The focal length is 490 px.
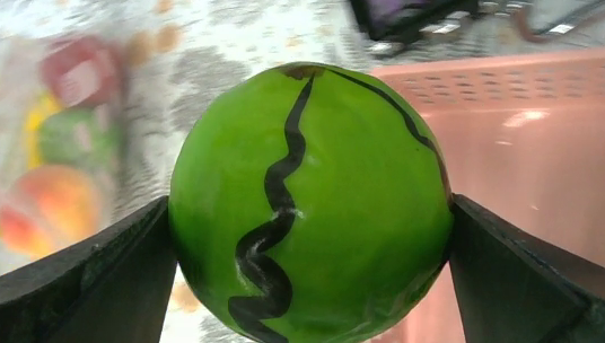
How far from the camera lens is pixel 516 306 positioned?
0.309 ft

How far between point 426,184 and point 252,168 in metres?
0.044

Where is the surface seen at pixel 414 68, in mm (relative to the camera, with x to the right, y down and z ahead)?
(64, -59, 273)

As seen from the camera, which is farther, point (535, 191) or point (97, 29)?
point (97, 29)

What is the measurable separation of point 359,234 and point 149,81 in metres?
0.426

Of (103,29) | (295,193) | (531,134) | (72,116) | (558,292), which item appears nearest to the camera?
(558,292)

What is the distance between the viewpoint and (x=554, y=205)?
30.4 cm

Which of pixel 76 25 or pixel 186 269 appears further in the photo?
pixel 76 25

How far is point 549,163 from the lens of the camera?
12.14 inches

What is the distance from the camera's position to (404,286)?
12.2cm

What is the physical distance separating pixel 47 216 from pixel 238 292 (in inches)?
13.15

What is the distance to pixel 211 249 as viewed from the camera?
119 mm

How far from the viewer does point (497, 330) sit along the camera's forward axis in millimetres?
105

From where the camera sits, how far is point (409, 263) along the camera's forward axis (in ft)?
0.393

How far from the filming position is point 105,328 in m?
0.096

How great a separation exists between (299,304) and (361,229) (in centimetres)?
2.3

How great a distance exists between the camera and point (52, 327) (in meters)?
0.078

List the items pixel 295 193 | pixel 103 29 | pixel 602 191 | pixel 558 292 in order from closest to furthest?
pixel 558 292 < pixel 295 193 < pixel 602 191 < pixel 103 29

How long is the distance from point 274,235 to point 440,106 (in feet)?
0.821

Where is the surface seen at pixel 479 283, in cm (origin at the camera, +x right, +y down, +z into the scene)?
(4.2, 2.6, 11.6)

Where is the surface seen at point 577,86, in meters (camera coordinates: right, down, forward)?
(0.159, -0.049, 0.274)

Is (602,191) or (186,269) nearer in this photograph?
(186,269)

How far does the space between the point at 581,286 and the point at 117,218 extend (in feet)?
1.535
